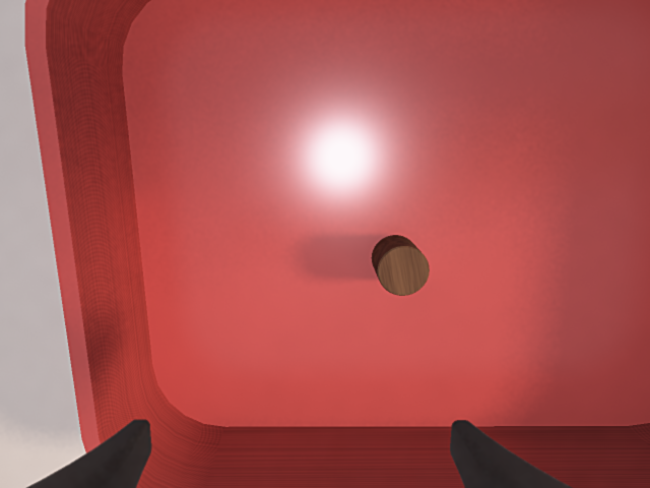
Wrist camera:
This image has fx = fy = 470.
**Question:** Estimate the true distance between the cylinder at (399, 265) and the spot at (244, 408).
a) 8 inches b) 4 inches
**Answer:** b

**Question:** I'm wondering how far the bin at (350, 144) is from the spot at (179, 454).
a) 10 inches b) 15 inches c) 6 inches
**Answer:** c

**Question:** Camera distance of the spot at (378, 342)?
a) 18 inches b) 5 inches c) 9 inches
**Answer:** c

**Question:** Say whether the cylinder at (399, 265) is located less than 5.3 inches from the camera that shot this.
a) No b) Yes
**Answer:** a

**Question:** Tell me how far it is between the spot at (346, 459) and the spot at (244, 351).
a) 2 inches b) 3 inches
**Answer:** b

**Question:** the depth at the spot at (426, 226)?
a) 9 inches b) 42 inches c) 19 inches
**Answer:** a

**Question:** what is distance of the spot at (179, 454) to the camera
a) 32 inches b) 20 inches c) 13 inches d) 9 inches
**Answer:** d

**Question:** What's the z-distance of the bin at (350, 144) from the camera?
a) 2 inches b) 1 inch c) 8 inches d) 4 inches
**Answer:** c

